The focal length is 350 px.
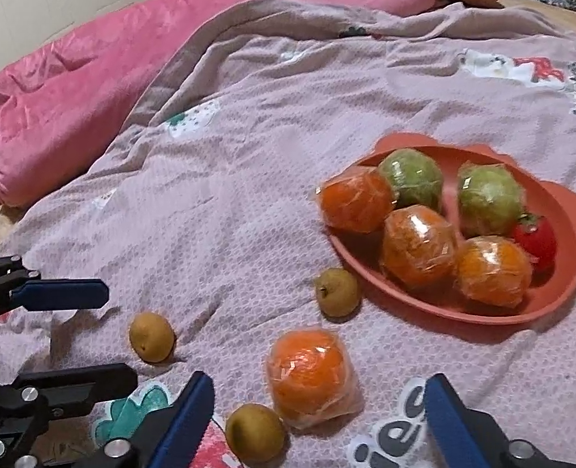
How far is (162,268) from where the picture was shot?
212mm

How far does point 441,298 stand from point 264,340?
0.092m

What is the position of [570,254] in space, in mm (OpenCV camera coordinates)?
(150, 4, 140)

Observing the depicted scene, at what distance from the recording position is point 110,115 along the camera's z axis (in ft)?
1.217

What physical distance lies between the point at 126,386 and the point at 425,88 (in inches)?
13.14

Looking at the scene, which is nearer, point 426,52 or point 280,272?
point 280,272

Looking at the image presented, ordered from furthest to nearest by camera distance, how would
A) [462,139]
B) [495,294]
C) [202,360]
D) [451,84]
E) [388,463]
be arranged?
[451,84] > [462,139] > [202,360] > [495,294] > [388,463]

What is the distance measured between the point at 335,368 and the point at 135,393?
116mm

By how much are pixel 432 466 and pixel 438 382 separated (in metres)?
0.046

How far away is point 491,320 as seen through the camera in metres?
0.129

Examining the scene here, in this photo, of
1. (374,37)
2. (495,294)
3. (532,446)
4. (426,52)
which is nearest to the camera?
(532,446)

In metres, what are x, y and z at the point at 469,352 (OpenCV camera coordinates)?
(0.082, 0.051, 0.134)

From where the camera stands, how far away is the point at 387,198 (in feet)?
0.577

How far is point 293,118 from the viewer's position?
0.296 metres

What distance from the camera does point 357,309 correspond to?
0.170 metres

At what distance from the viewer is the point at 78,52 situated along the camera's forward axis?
39.5 centimetres

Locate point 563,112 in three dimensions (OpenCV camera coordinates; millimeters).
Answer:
(266, -137, 251)

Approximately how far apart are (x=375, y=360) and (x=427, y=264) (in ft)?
0.168

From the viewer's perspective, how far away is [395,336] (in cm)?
15.2

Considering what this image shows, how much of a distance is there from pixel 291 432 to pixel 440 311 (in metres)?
0.086

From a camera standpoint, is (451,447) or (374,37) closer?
(451,447)

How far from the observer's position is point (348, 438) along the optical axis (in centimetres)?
12.5

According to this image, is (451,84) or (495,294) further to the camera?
(451,84)
